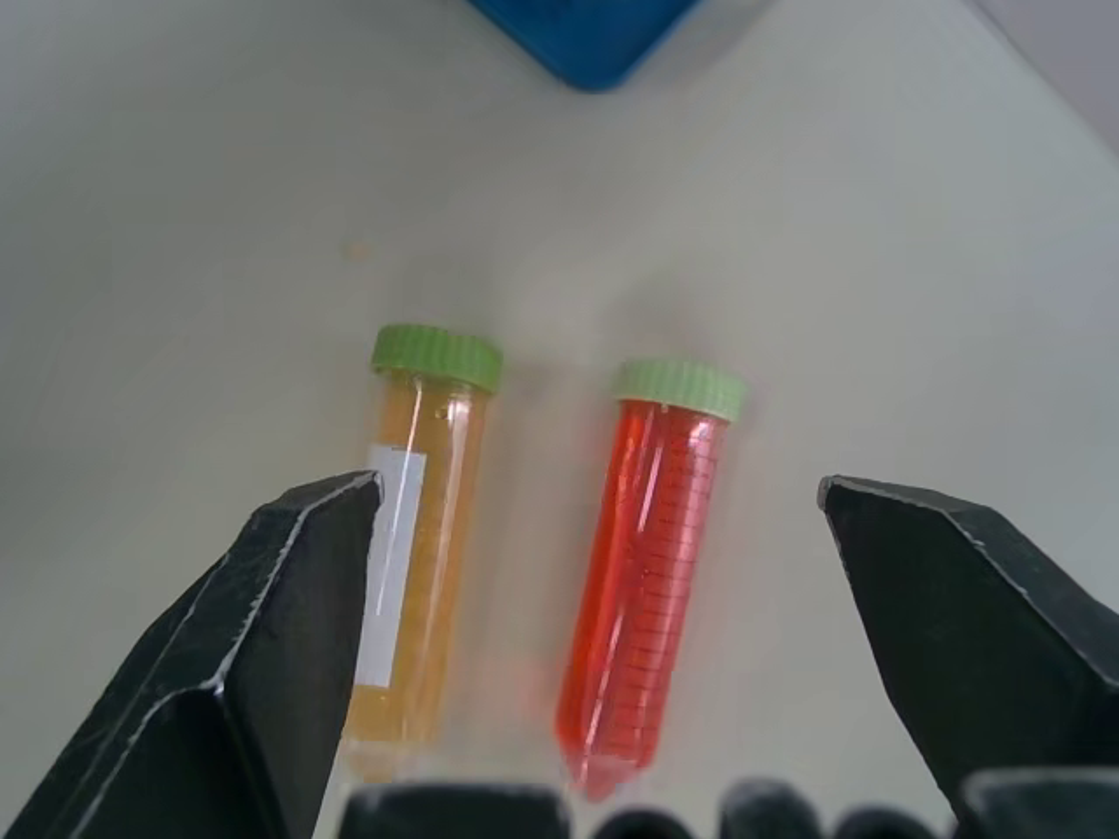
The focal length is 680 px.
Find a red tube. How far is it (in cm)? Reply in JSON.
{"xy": [644, 568], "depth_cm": 18.1}
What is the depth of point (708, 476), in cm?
19.0
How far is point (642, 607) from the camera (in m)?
0.181
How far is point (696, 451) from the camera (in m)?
0.184
